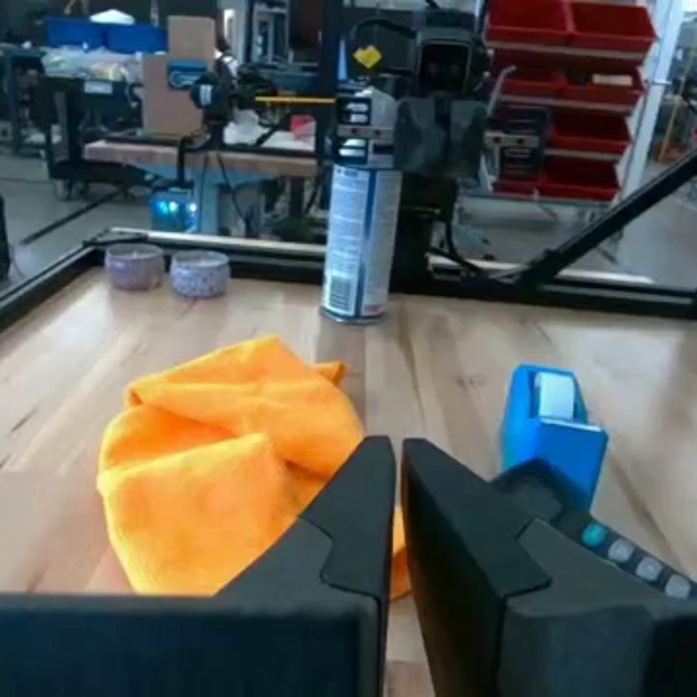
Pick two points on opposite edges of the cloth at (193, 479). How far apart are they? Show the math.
True size ≈ 15.3 cm
Opposite edges: (104, 512), (357, 420)
Size in the image = sqrt((357 - 104)^2 + (512 - 420)^2) = 269 px
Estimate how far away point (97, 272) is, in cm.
71.0
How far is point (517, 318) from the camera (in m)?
0.681
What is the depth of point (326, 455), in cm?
36.6
